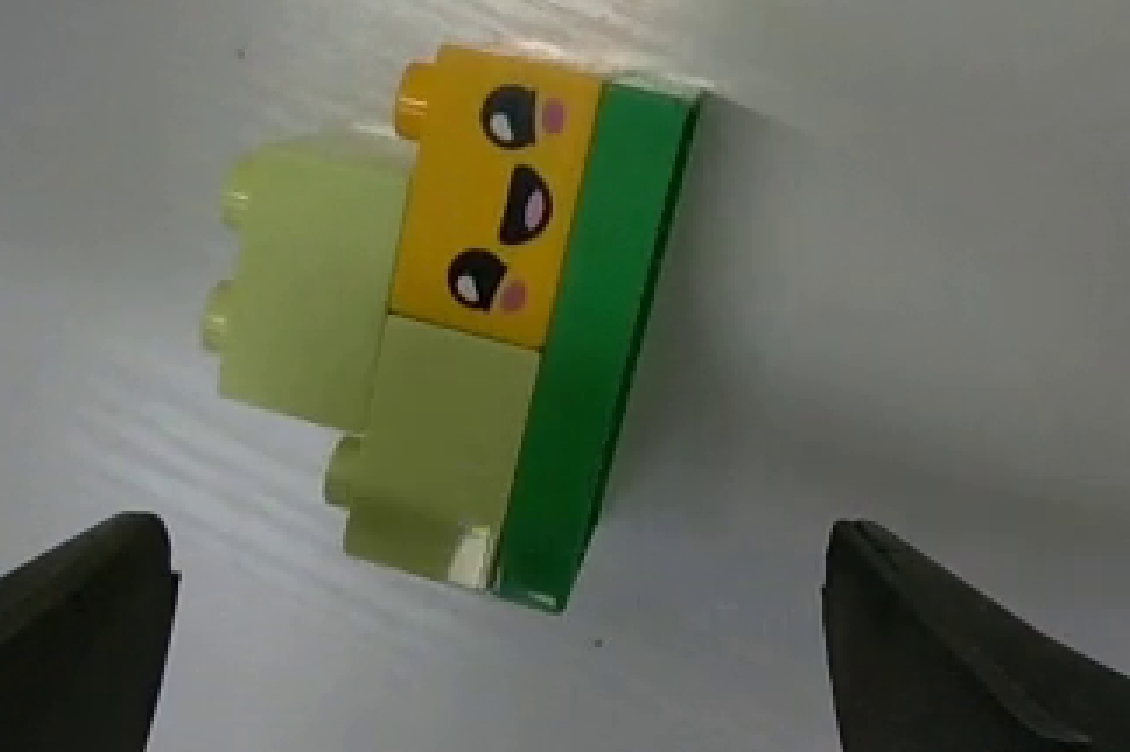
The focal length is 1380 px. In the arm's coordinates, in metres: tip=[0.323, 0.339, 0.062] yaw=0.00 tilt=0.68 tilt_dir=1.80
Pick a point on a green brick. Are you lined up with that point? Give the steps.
Green brick: pixel (316, 208)
Where the gripper would land if lowered vertically: (520, 508)
Offset right in the image: about -0.024 m
Offset up in the image: about 0.035 m
Image right, in the arm's axes = (cos(yaw), sin(yaw)) = (cos(0.00), sin(0.00)) = (1.000, 0.000)
Image up, in the arm's axes = (-sin(yaw), cos(yaw)) = (0.000, 1.000)
Move = offset right * image right + offset up * image up = -0.024 * (1.000, 0.000) + 0.035 * (0.000, 1.000) = (-0.024, 0.035) m
New position = tip + move = (0.323, 0.339) + (-0.024, 0.035) = (0.299, 0.374) m
Distance to move = sqrt((-0.024)^2 + 0.035^2) = 0.042 m
Lined up (within 0.02 m)? 0.042 >= 0.02, so no
